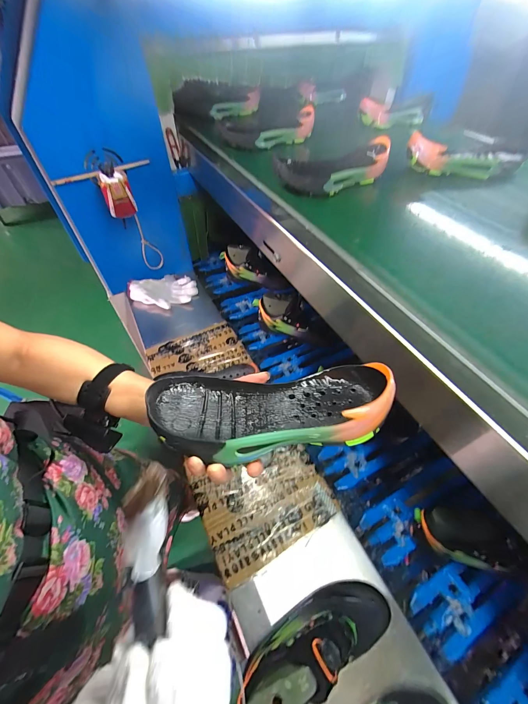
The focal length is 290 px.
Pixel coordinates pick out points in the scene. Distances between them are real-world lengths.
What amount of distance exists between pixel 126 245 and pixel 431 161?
795mm

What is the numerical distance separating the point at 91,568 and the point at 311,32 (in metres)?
1.10

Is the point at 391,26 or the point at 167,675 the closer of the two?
the point at 167,675

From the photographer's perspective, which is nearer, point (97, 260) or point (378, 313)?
point (378, 313)

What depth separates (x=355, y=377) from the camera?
0.32m

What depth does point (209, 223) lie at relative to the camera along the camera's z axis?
3.207ft

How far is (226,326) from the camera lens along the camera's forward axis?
0.83 metres

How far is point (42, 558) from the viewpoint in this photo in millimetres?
276

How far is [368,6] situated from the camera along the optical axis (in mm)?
633

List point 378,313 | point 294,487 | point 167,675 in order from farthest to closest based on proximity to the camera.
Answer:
point 294,487
point 378,313
point 167,675

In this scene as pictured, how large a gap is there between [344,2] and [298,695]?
1166 millimetres

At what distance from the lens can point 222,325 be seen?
2.725 ft

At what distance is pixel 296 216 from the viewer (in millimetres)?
480

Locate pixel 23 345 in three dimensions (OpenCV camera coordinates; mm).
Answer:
(-277, -7, 332)

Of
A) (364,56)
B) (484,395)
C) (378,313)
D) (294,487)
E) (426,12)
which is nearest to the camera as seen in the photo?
(484,395)

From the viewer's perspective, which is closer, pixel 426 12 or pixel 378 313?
pixel 378 313

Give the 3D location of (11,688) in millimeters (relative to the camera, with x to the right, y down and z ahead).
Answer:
(-220, 294, 251)

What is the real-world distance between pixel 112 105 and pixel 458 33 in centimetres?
93.5

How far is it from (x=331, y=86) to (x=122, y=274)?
2.797 feet

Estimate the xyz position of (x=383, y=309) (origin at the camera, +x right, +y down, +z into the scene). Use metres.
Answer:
(0.140, -0.050, 0.337)

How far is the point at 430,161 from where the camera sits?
1.872 feet

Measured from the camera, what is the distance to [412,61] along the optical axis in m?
0.80

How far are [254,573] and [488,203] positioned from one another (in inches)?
30.08
